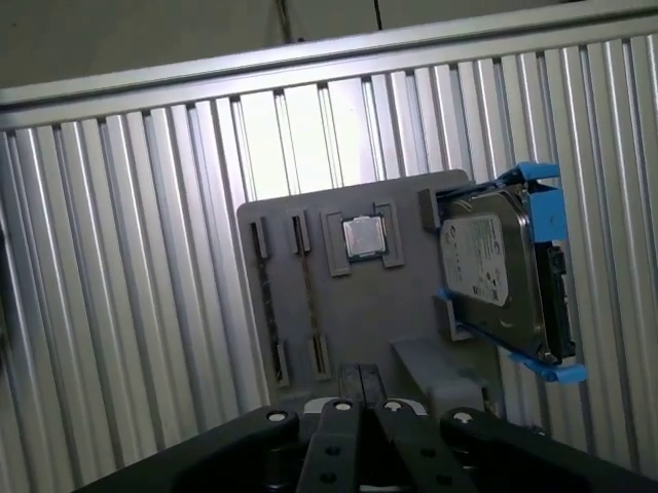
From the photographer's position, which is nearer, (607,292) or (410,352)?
(410,352)

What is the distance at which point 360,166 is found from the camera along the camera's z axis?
1.187ft

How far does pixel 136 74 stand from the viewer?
1.160 ft

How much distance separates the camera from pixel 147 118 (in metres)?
0.362

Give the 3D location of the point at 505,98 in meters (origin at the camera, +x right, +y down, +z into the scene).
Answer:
(0.159, -0.138, 0.365)

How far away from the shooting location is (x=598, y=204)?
0.371 m

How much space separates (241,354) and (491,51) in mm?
353

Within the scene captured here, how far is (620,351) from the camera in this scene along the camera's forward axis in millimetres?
377

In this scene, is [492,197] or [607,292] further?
[607,292]

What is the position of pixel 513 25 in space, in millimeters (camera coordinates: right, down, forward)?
(164, -201, 358)

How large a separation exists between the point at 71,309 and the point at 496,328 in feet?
1.157

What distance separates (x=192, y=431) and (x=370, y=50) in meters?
0.379

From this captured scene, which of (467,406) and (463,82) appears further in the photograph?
(463,82)

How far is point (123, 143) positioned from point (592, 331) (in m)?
0.460

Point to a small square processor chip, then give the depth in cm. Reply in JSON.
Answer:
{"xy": [362, 236], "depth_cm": 34.7}

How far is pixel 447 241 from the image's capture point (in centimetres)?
33.2

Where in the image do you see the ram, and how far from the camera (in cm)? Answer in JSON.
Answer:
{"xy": [309, 293], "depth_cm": 35.9}

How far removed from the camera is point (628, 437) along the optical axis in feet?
1.246

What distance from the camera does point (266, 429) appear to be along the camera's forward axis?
10.1 centimetres
